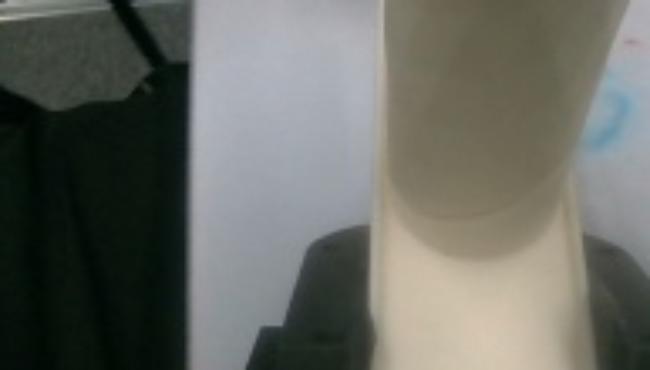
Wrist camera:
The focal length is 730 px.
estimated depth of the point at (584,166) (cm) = 20.1
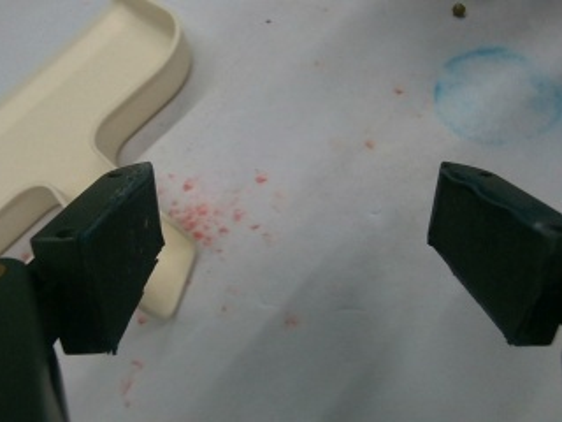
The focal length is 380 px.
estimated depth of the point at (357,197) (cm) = 14.5
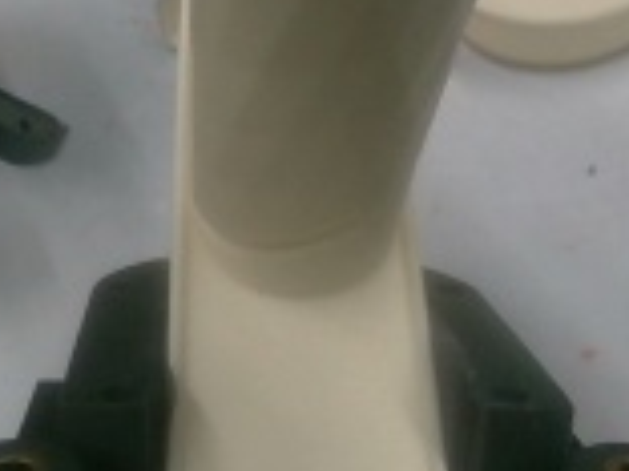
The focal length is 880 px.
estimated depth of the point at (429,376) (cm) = 9.0
